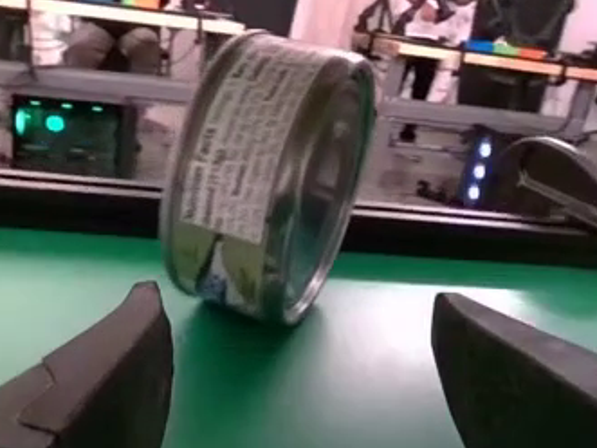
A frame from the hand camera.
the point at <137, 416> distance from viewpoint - 8.0 cm
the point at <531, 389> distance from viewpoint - 7.8 cm
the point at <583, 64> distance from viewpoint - 316.1 cm
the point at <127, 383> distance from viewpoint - 7.4 cm
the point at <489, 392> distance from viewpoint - 8.8 cm
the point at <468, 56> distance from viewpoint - 314.1 cm
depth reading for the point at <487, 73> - 332.8 cm
